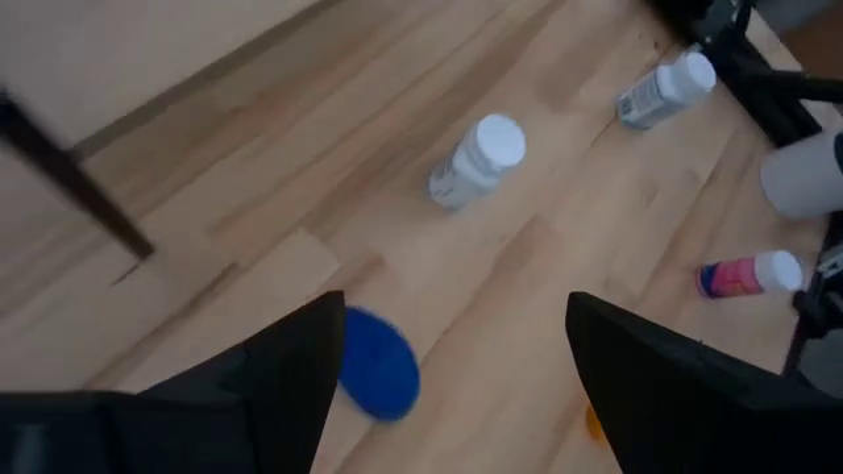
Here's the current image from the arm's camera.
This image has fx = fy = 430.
1. Suppose a tracker confused the two and placed the pink bottle at (768, 271) at the white-capped white bottle at (466, 175)'s location. In the image, is its error toward the left or right?
left
2. If you convert top-origin pixel y to y-up coordinates using y' = height - y, which has the smaller y', the white-capped white bottle at (466, 175) or the pink bottle at (768, 271)?
the pink bottle
3. If this image were projected onto a thin translucent screen, which side of the white-capped white bottle at (466, 175) would the pink bottle at (768, 271) seem to be on, left or right, to someone standing beside the projector?
right
